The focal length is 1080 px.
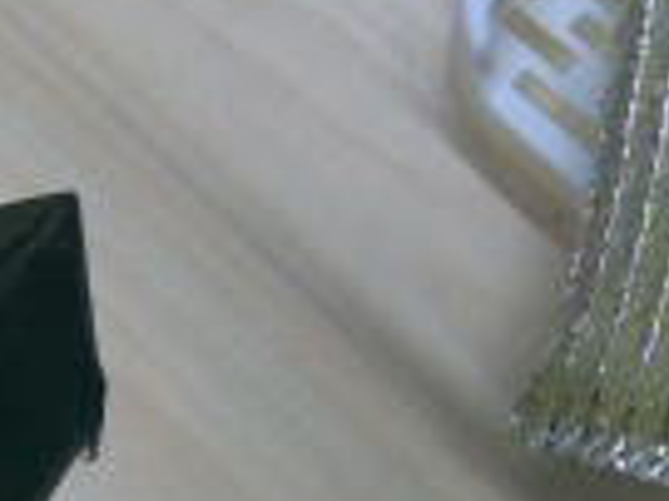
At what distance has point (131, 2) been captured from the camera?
0.773ft

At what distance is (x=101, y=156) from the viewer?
227 mm

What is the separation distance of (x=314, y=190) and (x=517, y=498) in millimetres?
73

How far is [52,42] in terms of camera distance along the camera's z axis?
0.234 m

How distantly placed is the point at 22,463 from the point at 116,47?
161 mm

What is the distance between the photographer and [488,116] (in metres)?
0.212

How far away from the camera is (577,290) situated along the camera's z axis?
189mm

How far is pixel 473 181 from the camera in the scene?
8.76 inches

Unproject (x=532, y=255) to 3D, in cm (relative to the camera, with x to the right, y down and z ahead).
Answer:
(4.1, 0.1, 21.8)

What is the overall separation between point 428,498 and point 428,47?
0.307ft

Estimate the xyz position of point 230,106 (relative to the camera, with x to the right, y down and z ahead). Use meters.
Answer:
(-0.021, -0.030, 0.229)

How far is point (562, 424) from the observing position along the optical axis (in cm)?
18.6

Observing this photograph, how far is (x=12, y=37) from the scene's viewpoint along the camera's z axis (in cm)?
23.5

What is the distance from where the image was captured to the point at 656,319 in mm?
183

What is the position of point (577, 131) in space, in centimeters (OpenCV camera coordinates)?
(4.8, -2.4, 20.9)
